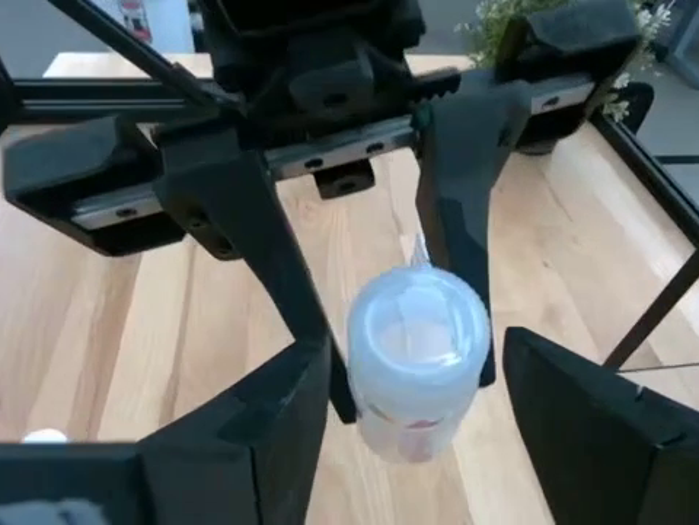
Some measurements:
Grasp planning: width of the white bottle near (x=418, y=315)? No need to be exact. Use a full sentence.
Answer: The width across the white bottle near (x=418, y=315) works out to 29 mm.
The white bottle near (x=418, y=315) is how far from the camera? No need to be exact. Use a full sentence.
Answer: The z-distance from the camera to the white bottle near (x=418, y=315) is 105 mm.
